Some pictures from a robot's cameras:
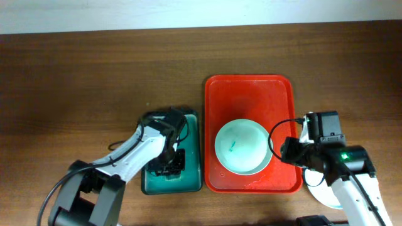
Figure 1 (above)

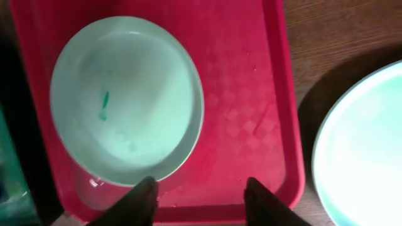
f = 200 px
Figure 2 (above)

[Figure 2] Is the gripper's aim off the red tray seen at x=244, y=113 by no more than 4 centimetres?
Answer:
no
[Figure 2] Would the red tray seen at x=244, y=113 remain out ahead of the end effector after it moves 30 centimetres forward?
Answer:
no
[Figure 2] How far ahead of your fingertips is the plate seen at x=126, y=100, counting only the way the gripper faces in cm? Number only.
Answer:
15.4
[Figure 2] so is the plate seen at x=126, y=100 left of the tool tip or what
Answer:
yes
